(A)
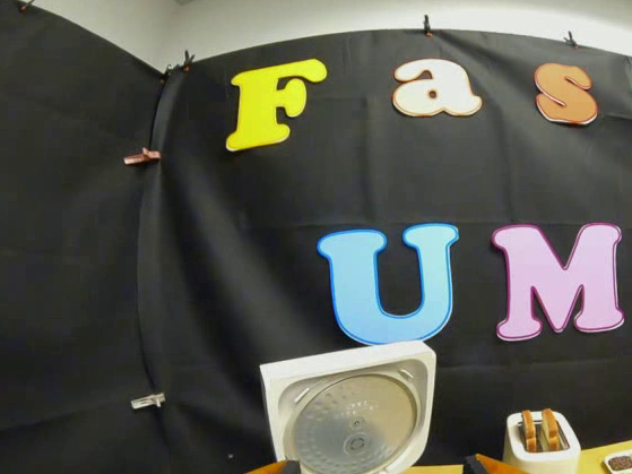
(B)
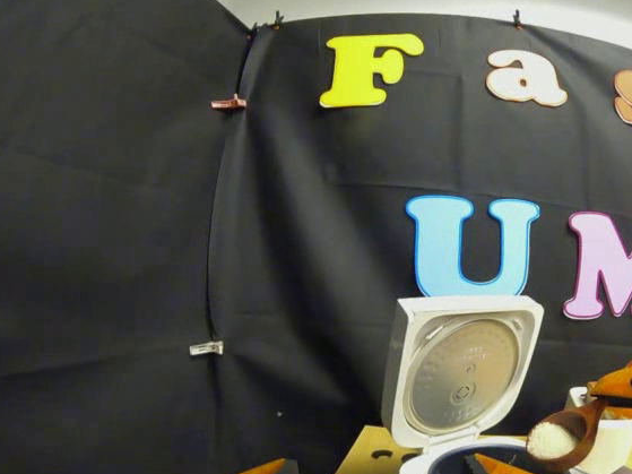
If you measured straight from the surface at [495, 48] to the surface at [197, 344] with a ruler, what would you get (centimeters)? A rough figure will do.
about 122 cm
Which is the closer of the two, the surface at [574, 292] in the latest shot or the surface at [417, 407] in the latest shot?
the surface at [417, 407] in the latest shot
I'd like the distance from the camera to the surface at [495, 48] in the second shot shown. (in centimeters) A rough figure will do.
about 84 cm
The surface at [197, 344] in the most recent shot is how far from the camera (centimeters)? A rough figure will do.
about 81 cm
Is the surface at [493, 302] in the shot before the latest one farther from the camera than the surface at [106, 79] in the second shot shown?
yes
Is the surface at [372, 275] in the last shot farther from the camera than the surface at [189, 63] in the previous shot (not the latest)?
no
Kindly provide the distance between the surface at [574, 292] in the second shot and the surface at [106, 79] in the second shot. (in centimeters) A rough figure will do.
about 119 cm
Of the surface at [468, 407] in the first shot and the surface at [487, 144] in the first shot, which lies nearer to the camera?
the surface at [468, 407] in the first shot
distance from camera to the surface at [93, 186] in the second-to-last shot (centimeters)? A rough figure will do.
about 79 cm
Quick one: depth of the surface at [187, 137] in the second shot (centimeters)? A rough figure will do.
about 83 cm
